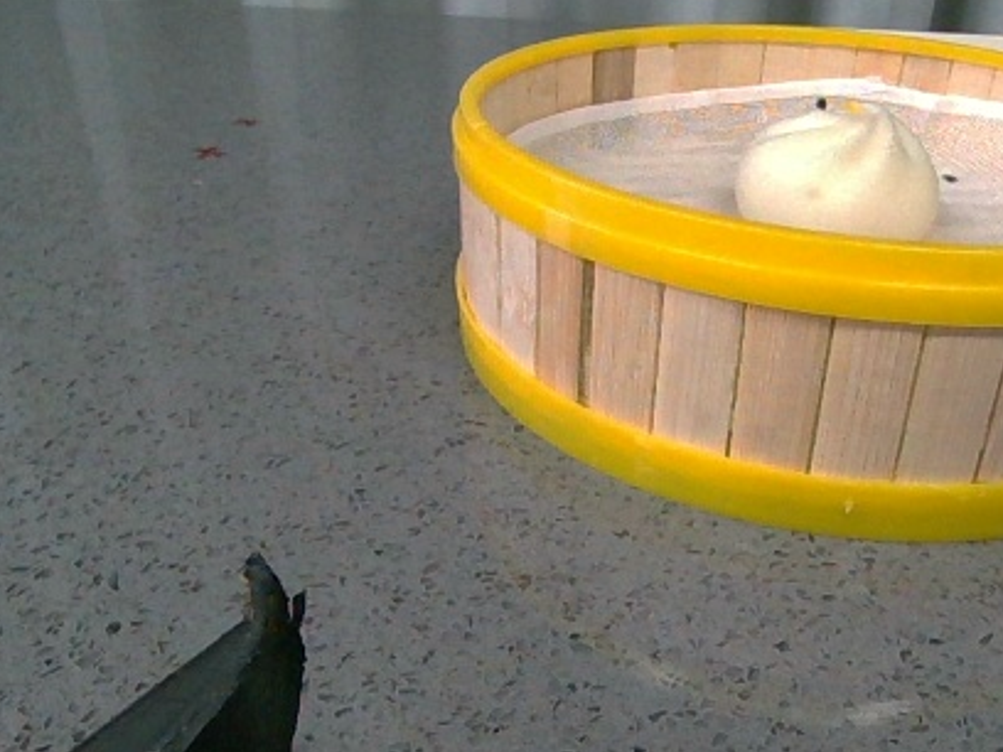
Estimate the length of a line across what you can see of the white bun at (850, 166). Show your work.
Actual size ≈ 5.5 cm
Opposite edges: (746, 152), (941, 179)
Apparent size = √((941 − 746)² + (179 − 152)²) = 197 px
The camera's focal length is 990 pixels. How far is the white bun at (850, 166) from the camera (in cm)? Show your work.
Distance = focal length × actual size / apparent size = 990 × 5.5 / 197 = 27.6 cm
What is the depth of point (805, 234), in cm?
18.5
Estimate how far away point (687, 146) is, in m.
0.354
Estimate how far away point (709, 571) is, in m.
0.205
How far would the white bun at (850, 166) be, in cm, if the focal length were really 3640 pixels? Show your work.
Distance = focal length × actual size / apparent size = 3640 × 5.5 / 197 = 101.6 cm
